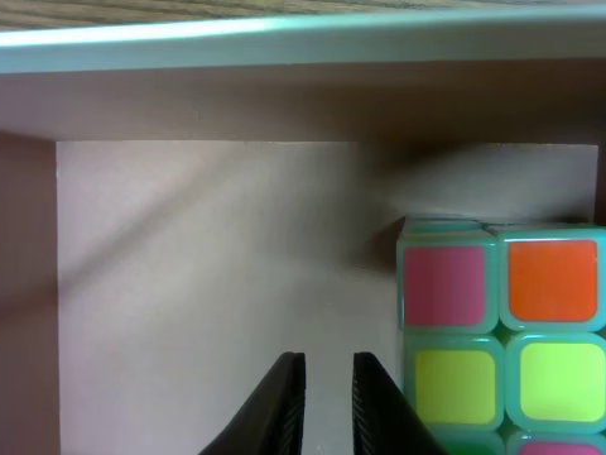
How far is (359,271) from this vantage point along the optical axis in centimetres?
13.9

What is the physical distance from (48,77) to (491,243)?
0.276ft

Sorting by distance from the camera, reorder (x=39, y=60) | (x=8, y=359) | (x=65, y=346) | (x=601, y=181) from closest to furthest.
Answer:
(x=39, y=60) < (x=601, y=181) < (x=8, y=359) < (x=65, y=346)

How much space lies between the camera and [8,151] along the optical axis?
0.14m

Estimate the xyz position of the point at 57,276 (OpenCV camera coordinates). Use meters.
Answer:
(-0.095, 0.019, 0.163)

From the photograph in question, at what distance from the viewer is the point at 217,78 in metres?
0.07

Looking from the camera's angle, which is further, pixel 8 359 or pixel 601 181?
pixel 8 359

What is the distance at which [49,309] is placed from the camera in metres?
0.16

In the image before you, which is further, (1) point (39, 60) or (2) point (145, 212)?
(2) point (145, 212)

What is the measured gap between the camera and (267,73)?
6.5 centimetres

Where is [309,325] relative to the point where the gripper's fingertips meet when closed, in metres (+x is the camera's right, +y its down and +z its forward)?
(-0.001, 0.000, 0.049)

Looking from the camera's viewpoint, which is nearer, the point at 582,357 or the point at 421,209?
the point at 582,357

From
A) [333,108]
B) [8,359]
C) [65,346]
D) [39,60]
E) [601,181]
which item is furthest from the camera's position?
[65,346]

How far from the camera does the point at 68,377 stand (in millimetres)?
165

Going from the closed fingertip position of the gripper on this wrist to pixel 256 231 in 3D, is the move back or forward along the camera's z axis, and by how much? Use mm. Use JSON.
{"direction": "forward", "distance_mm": 51}

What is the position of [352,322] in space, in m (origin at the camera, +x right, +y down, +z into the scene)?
(0.017, 0.033, 0.140)

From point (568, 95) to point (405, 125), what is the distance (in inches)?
1.55

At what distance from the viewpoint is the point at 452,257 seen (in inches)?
3.09

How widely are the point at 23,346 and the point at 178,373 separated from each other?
0.175ft

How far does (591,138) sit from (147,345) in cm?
16.3

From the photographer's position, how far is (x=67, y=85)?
0.246 feet

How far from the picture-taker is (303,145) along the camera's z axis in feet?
0.46

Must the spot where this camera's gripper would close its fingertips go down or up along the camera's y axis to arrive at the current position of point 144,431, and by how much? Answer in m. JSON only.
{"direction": "down", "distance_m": 0.044}

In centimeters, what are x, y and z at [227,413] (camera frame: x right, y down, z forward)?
(-2.8, 6.9, 15.2)

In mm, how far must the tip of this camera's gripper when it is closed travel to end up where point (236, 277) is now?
63

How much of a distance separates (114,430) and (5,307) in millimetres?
63
